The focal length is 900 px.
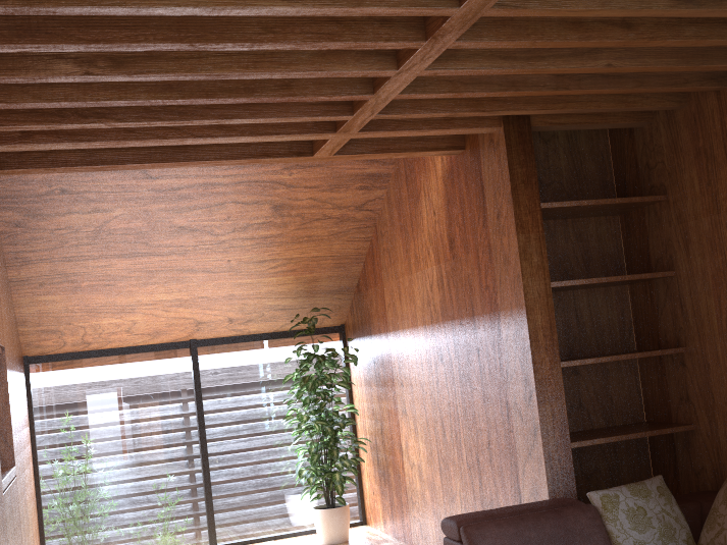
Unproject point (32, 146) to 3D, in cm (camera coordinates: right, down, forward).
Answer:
(-136, -52, 369)

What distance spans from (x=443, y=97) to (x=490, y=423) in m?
1.81

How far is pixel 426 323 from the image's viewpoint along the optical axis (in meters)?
5.41

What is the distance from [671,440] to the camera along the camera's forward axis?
4.61 meters

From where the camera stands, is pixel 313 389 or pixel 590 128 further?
pixel 313 389

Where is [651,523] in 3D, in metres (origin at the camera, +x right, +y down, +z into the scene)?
(1.21, 1.06, 3.79)

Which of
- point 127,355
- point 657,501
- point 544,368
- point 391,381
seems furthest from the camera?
point 127,355

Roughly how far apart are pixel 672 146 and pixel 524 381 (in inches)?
53.6

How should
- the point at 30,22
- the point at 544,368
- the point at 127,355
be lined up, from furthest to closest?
the point at 127,355, the point at 544,368, the point at 30,22

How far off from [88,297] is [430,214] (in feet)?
7.90

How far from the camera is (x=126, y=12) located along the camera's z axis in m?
2.49

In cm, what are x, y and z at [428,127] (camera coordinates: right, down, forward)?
(30, -67, 420)

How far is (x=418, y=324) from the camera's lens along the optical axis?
18.2ft

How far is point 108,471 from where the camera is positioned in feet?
21.1

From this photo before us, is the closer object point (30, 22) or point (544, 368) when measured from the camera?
point (30, 22)

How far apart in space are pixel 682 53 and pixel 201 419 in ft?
14.2

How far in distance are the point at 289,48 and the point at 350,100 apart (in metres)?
0.68

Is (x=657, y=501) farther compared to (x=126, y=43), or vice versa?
(x=657, y=501)

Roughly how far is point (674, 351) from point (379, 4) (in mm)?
2566

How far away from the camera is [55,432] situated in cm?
635

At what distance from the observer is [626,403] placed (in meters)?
4.79

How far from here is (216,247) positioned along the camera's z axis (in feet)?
19.4

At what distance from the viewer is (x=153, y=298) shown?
243 inches
